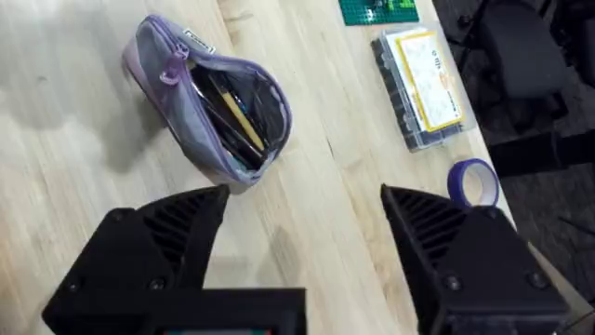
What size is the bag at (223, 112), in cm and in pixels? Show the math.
Real size ≈ 21.5 cm
Edges: (124, 63), (285, 143)
Apparent size = √((285 - 124)² + (143 - 63)²) = 180 px
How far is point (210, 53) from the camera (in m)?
0.360
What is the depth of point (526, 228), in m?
1.941
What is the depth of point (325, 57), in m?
0.523
